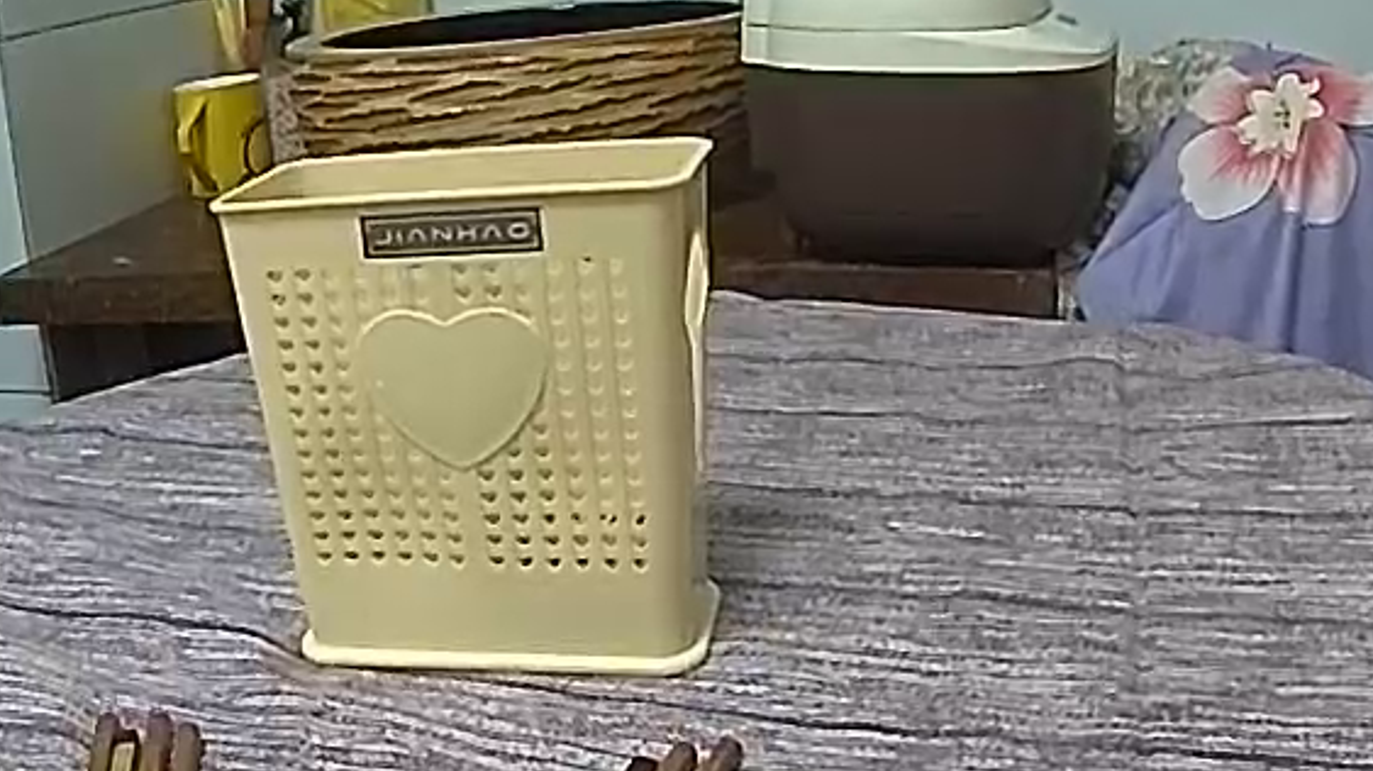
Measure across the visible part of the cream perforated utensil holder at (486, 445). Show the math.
Real size ≈ 13.4 cm
Edges: (264, 413), (700, 404)
Apparent size = √((700 − 264)² + (413 − 404)²) = 436 px
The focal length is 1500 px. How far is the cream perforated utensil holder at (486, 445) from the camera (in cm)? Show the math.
Distance = focal length × real size ÷ apparent size = 1500 × 13.4 ÷ 436 = 46.1 cm
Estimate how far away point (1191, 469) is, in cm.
56.3
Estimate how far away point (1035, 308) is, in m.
0.892
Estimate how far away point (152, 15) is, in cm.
132.5
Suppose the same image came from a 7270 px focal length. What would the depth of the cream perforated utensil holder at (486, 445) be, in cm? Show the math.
Distance = focal length × real size ÷ apparent size = 7270 × 13.4 ÷ 436 = 223.4 cm
